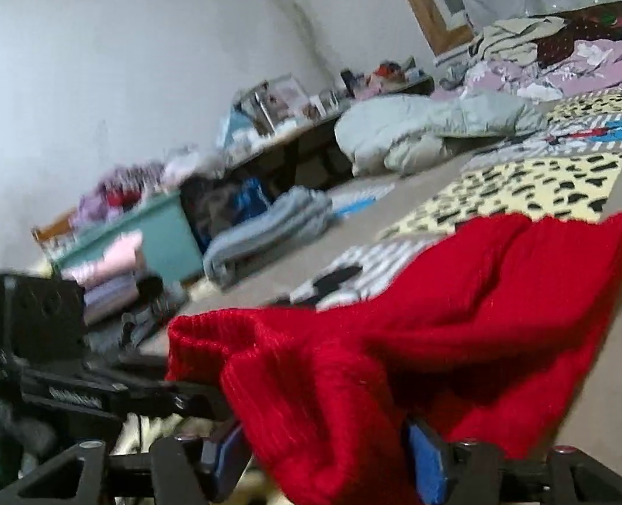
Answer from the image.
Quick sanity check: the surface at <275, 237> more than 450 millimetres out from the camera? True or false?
true
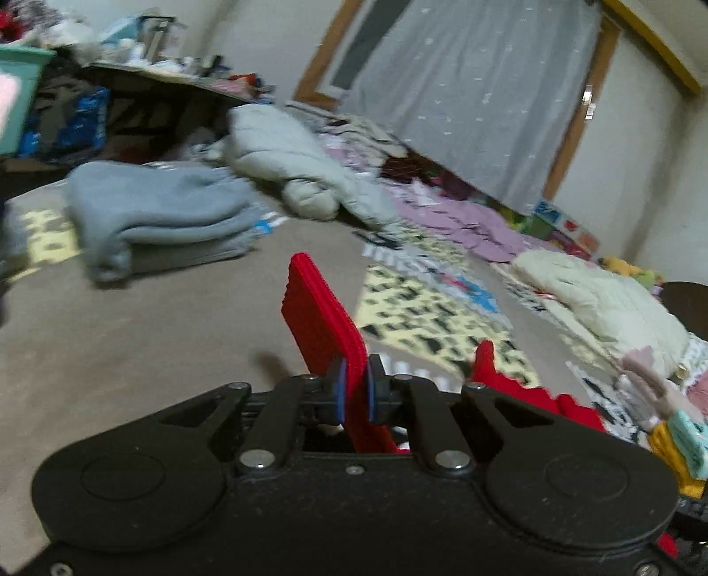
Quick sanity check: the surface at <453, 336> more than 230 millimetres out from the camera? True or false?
true
